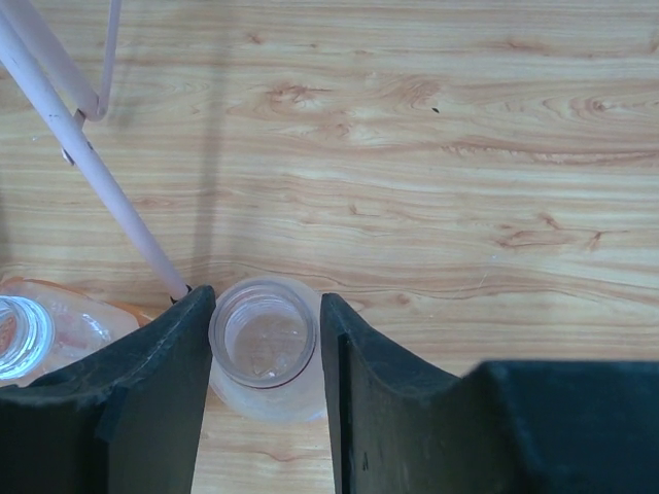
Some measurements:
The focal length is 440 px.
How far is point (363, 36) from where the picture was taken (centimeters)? 42.4 cm, roughly.
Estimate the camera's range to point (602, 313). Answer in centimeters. About 36.4 cm from the camera.
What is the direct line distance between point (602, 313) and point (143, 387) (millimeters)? Approximately 378 mm.
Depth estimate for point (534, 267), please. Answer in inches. That's 14.6 in.
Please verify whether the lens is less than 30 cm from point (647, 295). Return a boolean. false
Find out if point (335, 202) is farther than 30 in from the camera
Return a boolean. false
